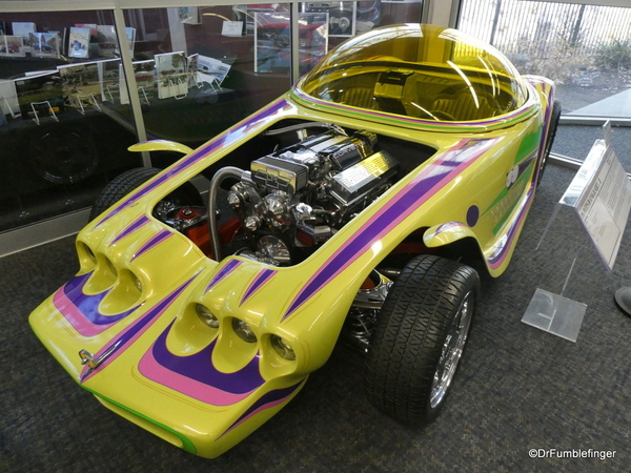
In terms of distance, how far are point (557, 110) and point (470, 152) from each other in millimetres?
1657

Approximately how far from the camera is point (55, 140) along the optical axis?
3250mm

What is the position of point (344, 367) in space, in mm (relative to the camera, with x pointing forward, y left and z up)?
(2096, -131, -593)

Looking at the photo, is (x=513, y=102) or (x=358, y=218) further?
(x=513, y=102)

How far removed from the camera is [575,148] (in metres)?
4.45

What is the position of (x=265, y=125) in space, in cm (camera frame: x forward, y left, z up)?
(255, 28, 61)

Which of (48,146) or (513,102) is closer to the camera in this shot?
(513,102)

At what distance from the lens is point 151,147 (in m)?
2.56

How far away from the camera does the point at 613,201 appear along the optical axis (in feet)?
7.64

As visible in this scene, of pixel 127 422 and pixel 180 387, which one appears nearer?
pixel 180 387

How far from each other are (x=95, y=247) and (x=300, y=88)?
1545 millimetres

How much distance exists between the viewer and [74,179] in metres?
3.38

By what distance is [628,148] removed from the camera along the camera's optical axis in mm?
4496

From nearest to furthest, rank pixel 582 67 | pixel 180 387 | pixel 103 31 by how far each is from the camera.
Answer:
1. pixel 180 387
2. pixel 103 31
3. pixel 582 67

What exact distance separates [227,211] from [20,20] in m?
1.68

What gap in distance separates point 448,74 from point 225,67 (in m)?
2.05

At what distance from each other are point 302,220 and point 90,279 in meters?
0.92

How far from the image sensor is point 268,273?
5.23 feet

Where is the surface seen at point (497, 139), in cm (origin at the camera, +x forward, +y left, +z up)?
(228, -90, 48)

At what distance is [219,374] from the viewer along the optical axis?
4.98 feet

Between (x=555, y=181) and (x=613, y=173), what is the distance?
1.52 meters

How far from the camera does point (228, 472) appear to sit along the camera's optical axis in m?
1.67

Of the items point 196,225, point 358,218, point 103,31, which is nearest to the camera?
point 358,218
